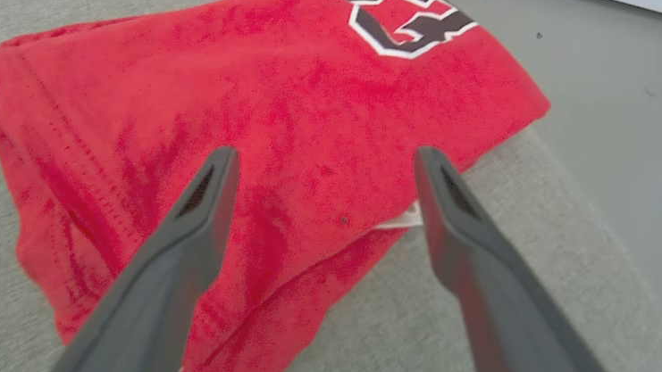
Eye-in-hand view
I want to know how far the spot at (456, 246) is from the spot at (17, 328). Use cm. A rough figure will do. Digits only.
16
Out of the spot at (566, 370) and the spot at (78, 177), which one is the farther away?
spot at (78, 177)
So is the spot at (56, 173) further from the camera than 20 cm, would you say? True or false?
false
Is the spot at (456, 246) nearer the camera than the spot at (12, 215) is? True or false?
true
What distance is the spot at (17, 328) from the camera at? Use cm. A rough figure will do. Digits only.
16
